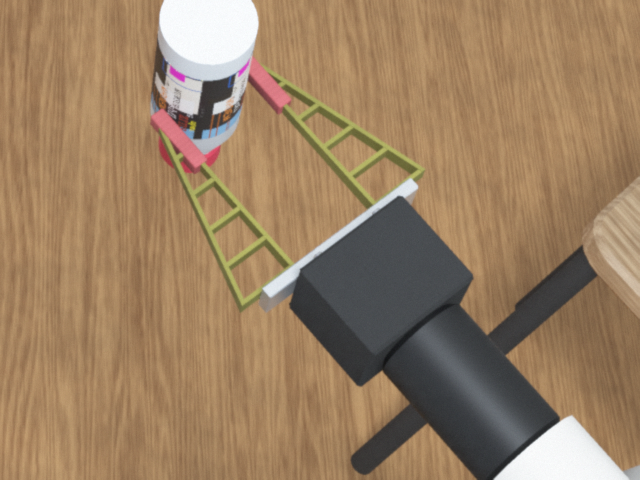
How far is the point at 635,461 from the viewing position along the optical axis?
254.2 centimetres

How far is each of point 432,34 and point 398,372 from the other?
75.51 inches

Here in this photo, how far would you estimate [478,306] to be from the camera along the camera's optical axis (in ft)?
8.354

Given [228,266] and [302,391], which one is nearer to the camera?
[228,266]

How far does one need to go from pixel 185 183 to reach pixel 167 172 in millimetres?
1468

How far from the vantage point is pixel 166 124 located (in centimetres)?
94.1

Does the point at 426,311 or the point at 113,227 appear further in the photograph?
the point at 113,227

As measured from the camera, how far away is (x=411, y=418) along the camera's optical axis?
2218 millimetres

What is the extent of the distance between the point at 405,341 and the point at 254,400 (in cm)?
138.6

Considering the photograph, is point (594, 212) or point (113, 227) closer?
point (113, 227)

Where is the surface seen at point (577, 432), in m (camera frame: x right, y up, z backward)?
(0.109, -0.082, -0.891)

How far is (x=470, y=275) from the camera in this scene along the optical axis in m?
0.912

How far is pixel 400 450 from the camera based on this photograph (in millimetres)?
2349

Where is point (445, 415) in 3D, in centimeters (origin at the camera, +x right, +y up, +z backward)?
(5.4, -7.5, -89.6)

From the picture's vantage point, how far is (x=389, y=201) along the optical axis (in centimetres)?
93.4

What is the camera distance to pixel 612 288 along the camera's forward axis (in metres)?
1.994

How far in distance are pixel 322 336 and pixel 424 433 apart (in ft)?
4.818
